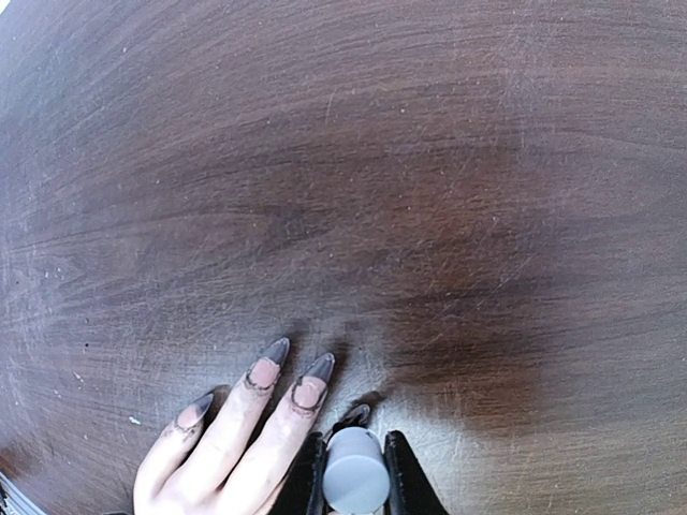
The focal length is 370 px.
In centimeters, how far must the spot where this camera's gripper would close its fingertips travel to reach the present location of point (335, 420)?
4.4

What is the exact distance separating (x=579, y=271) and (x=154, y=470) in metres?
0.203

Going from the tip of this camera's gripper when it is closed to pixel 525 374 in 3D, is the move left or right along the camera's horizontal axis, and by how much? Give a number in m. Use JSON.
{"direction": "right", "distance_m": 0.060}

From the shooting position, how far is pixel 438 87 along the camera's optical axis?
0.393 ft

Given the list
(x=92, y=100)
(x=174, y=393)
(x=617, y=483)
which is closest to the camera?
(x=617, y=483)

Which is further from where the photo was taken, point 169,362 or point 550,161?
point 169,362

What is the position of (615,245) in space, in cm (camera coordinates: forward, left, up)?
(10.2, -9.2, 0.4)

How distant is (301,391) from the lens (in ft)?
0.381

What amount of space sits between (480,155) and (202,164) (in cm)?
11.5

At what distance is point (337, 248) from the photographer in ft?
0.433

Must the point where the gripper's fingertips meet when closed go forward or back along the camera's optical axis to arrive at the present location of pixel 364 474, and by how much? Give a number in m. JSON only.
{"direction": "back", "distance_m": 0.025}

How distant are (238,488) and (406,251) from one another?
0.115 metres

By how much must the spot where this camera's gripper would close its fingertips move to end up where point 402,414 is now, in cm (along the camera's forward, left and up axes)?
(3.4, -1.8, -0.5)

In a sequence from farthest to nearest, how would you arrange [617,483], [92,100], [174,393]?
[92,100] → [174,393] → [617,483]

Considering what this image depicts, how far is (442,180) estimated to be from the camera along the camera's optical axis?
0.121 m

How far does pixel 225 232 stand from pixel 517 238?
4.45 inches

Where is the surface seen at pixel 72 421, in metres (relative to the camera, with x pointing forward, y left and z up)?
(0.196, 0.205, -0.123)

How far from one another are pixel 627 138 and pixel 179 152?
18.7 centimetres

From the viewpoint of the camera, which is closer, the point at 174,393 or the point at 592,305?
the point at 592,305

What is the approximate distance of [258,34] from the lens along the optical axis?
14.2cm

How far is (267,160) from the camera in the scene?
0.140 m

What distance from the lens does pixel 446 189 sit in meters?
0.120

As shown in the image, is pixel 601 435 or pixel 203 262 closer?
pixel 601 435

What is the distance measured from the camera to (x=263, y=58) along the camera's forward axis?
0.462ft

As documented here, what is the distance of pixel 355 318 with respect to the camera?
131 mm

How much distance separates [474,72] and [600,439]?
0.145 meters

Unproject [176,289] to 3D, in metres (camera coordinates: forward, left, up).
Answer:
(0.156, 0.080, -0.016)
